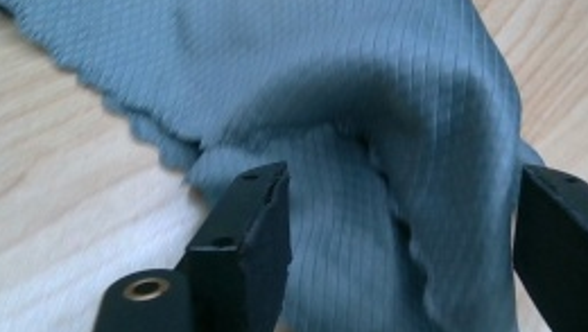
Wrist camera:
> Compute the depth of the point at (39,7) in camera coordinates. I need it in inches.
6.8
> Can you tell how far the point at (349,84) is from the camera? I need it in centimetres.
10.6
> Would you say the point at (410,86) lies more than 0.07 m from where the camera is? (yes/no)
yes
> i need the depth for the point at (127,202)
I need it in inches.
5.6
